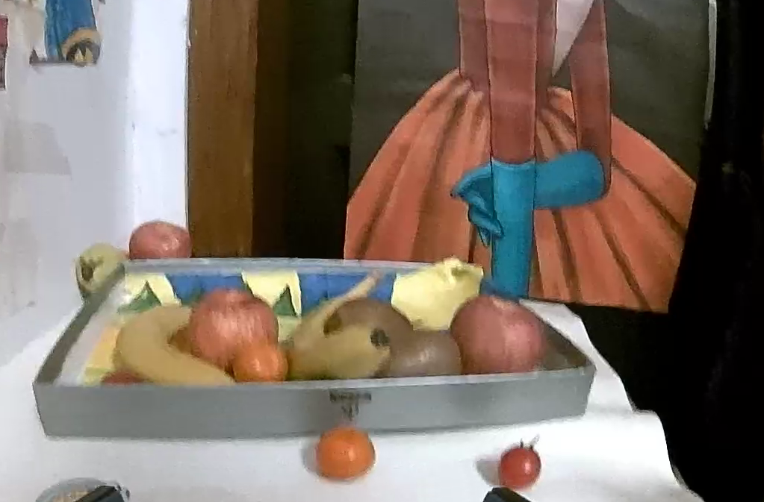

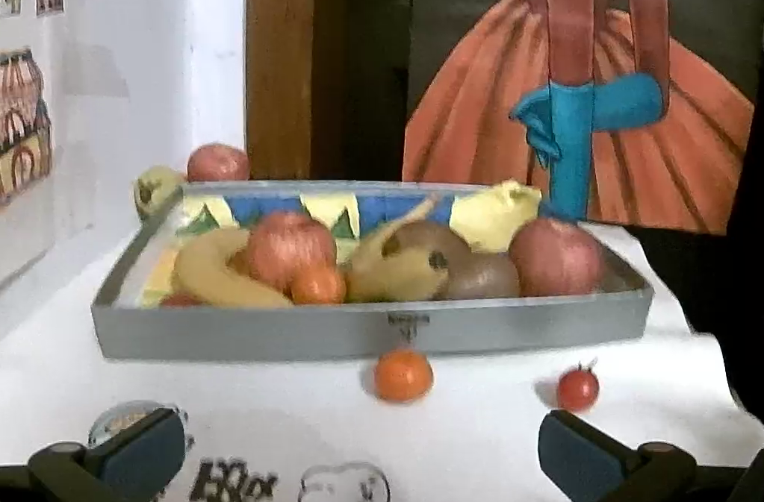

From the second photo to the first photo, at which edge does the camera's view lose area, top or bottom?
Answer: bottom
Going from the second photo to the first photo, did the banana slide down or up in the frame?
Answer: down
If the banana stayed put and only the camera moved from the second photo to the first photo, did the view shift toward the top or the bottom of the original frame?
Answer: the top
